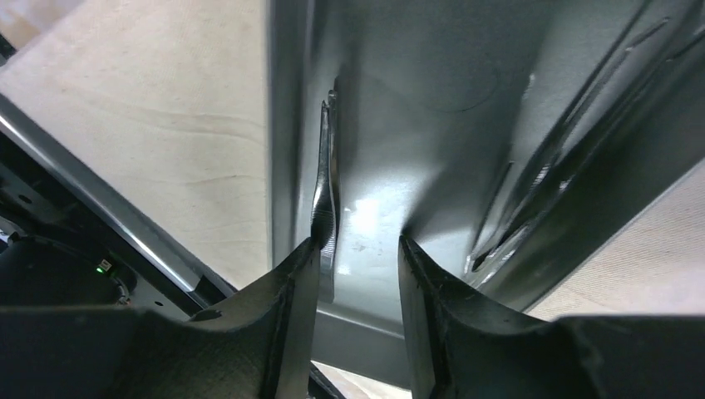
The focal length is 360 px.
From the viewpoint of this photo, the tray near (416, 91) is 10.3 centimeters away.
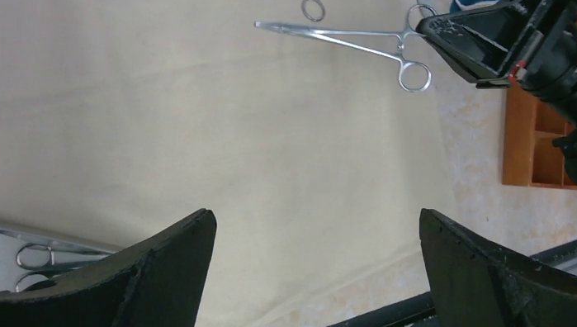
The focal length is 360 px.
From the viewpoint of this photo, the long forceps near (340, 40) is 45.1 centimeters away.
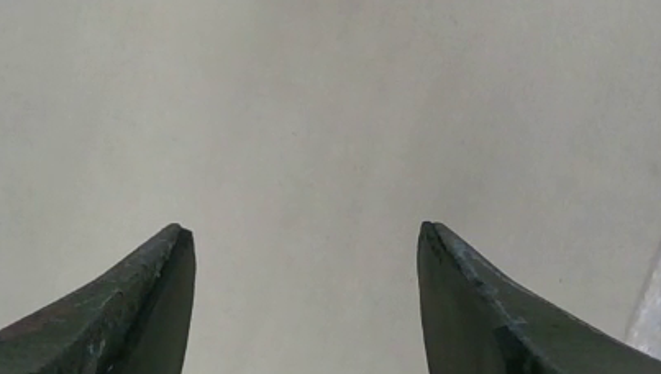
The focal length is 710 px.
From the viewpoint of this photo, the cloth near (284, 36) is 29.8 centimeters away.
